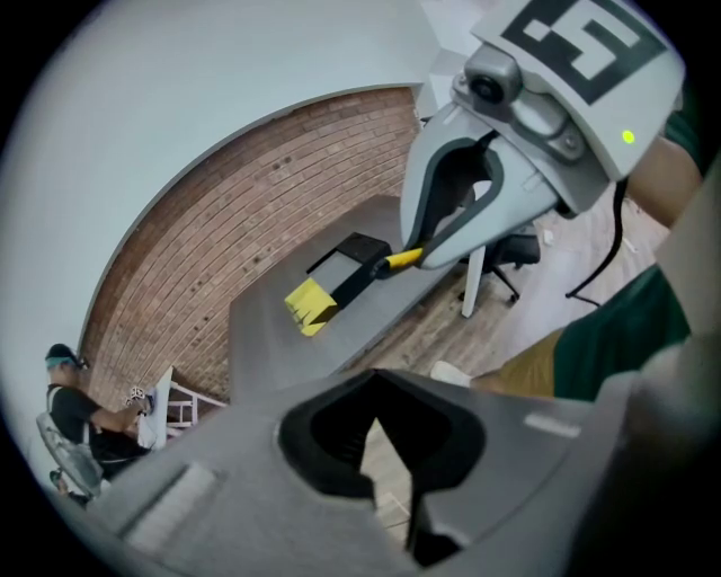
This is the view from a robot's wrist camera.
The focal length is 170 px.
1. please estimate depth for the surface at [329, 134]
76.7 centimetres
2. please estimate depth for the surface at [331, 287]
52.3 centimetres
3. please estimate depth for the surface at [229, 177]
61.8 centimetres
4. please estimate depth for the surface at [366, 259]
51.9 centimetres
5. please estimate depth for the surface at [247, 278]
90.0 centimetres
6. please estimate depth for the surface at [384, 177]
108.2 centimetres
